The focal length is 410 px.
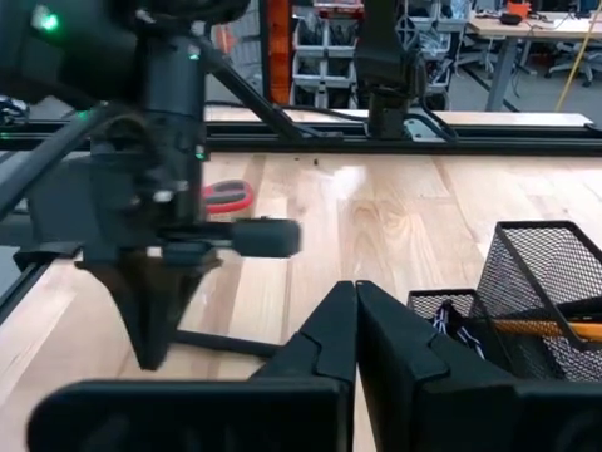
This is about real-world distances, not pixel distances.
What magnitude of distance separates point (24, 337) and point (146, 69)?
0.233m

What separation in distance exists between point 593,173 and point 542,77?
3708 millimetres

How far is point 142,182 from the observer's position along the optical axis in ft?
0.652

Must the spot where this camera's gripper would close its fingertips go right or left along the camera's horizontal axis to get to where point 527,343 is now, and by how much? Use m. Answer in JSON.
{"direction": "right", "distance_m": 0.121}

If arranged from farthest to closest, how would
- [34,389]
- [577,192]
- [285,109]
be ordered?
[285,109], [577,192], [34,389]

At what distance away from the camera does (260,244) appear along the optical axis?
0.229m

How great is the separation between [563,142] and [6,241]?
2.169ft

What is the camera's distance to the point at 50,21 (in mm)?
180

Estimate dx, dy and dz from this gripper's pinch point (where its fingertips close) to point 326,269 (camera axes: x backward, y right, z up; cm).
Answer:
(-27.0, 1.1, -2.2)

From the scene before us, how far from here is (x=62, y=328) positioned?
1.066ft

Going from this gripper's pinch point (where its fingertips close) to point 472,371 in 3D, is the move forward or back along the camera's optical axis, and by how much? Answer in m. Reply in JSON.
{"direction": "back", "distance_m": 0.051}

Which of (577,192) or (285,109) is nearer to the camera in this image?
(577,192)

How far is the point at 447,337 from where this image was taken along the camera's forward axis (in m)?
0.070

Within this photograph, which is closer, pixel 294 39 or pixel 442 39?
pixel 442 39

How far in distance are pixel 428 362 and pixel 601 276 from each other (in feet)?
0.772

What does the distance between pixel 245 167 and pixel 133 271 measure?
32.5cm

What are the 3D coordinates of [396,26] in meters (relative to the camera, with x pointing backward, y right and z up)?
(-0.483, 0.116, 0.240)

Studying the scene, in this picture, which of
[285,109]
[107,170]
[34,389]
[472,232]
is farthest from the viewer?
[285,109]

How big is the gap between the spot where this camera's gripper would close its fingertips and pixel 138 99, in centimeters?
18.5

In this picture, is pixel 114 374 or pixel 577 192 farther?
pixel 577 192

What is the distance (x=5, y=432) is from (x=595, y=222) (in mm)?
560

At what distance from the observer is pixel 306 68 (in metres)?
2.087

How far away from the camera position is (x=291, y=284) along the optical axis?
0.364 m

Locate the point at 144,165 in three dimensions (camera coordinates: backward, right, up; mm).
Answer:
(-206, -79, 31)

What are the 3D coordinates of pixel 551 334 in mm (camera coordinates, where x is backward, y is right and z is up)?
(-210, 134, -58)

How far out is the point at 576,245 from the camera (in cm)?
25.7

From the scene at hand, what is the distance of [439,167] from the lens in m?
0.543
